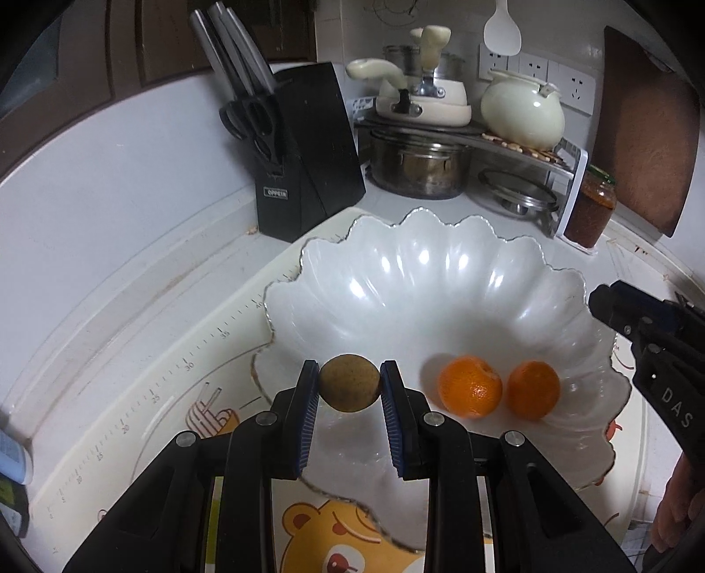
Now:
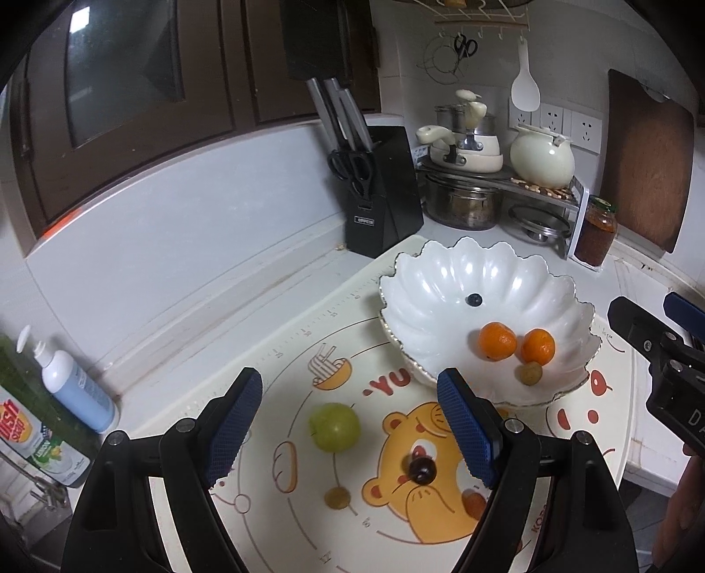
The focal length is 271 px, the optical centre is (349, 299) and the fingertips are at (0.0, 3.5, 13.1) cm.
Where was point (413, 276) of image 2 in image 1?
[334, 273]
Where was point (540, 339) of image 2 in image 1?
[537, 377]
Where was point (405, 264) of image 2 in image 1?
[317, 256]
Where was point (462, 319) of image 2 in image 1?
[414, 339]
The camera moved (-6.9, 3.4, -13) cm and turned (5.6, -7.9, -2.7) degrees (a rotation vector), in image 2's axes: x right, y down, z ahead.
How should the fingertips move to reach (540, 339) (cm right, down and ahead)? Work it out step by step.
Match in image 1: (537, 377)
Lens distortion: too large to triangulate
Estimated depth ≈ 25.6 cm
Right of the camera ≈ 22.2 cm
Down from the camera ≈ 4.6 cm
Offset = (right, down, depth) - fingertips = (22.2, 4.6, 25.6) - (0.0, 3.5, 13.1) = (22.2, 1.1, 12.5) cm
Between the fingers? no
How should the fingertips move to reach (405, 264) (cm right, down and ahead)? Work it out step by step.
Match in image 1: (317, 256)
Lens distortion: small
Without the rotation = (317, 256) rotated by (-5.6, 7.9, 2.7) degrees = (356, 282)
Parallax in x = 356 - 405 = -49 px
Pixels from centre = 356 - 349 = 7 px
Depth = (focal length * move right - pixels from centre * move ahead) / parallax = (271 * (-6.9) - 7 * (-13)) / (-49) = (-1869.9 - (-91)) / (-49) = -1778.9 / (-49) = 36.3 cm
Right of the camera = (x - centre x) * depth / focal length = (405 - 349) * 36.3 / 271 = 7.5 cm
Down from the camera = (y - centre y) * depth / focal length = (264 - 299) * 36.3 / 271 = -4.7 cm
Offset = (right, down, depth) - fingertips = (7.5, -4.7, 36.3) - (0.0, 3.5, 13.1) = (7.5, -8.2, 23.2) cm
Between the fingers? no
